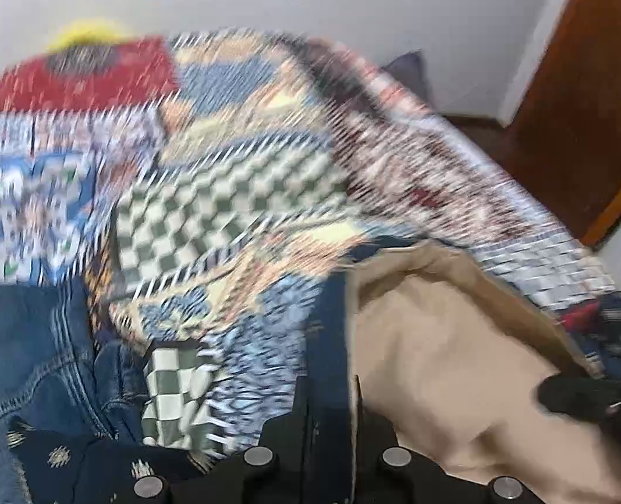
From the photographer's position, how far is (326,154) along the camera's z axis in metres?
0.306

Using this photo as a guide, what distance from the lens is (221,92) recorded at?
1.166 feet

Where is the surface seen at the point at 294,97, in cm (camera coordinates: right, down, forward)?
(-1.7, -15.3, 33.0)

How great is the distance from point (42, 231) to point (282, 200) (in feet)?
0.707

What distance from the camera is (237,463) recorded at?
0.070 metres

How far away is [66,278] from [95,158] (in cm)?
11.5

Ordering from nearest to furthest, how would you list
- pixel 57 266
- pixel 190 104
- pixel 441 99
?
pixel 57 266
pixel 190 104
pixel 441 99

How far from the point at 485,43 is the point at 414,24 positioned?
0.458m

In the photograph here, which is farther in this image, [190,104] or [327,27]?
[327,27]

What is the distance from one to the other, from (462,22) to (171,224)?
1.607m

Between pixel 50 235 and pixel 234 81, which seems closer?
pixel 50 235

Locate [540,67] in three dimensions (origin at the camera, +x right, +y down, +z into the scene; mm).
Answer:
(1204, -1056, 1453)

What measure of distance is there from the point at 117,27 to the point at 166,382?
1.089 m

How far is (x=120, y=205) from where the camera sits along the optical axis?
0.816 feet

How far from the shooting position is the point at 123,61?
36.3 cm

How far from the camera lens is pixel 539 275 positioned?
0.269 meters

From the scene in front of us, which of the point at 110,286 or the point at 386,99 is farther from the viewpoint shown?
the point at 386,99

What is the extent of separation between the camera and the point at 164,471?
0.109 meters

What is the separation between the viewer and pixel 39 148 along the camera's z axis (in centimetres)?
24.9

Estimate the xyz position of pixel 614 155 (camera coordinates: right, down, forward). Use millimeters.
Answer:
(1408, -521, 1187)

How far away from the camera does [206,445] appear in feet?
0.475

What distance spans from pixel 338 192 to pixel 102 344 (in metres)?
0.215

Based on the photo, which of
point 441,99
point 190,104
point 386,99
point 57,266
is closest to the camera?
point 57,266
